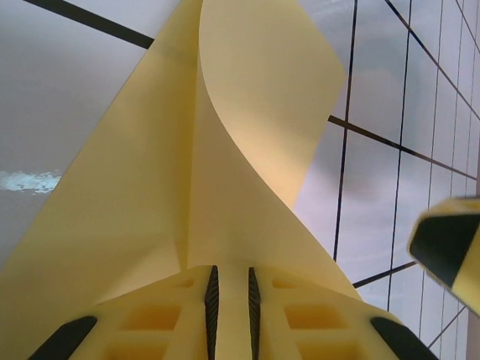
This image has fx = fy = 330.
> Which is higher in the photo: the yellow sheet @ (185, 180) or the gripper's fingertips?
the yellow sheet @ (185, 180)
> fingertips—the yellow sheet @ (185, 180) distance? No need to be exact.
4 cm
